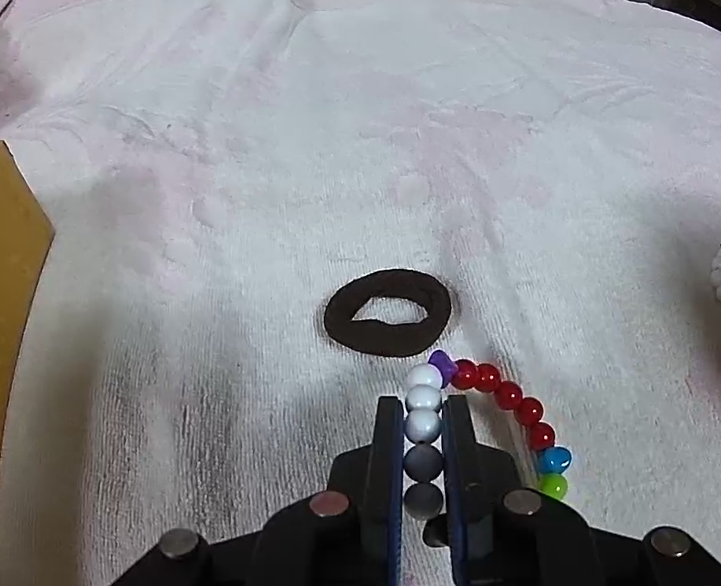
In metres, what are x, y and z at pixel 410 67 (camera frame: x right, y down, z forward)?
(0.034, -0.166, 0.328)

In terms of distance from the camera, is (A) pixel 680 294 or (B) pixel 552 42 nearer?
(A) pixel 680 294

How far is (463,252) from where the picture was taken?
8.26 inches

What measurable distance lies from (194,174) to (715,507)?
0.290 meters

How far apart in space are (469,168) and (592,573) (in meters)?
0.215

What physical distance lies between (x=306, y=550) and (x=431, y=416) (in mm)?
59

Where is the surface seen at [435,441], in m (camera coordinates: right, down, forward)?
(0.020, 0.040, 0.125)

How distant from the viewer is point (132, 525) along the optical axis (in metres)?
0.140

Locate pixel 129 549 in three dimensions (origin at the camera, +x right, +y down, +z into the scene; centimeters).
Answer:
(-8.1, 8.6, 13.4)

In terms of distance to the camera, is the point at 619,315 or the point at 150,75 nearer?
the point at 619,315

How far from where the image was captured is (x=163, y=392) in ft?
0.566

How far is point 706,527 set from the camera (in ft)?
0.417

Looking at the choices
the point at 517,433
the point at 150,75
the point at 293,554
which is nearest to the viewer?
the point at 293,554

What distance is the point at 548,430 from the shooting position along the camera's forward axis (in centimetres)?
14.5

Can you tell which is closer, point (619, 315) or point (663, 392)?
point (663, 392)

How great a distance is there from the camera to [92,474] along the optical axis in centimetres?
14.9

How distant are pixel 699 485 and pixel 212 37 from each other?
18.48 inches

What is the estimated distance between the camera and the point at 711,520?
128 mm

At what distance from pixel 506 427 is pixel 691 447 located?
7.7 cm

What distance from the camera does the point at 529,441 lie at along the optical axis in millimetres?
149

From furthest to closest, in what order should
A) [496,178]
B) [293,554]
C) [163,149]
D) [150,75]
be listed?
[150,75], [163,149], [496,178], [293,554]

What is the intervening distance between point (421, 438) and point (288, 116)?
0.228m

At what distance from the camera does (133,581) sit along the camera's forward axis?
59mm
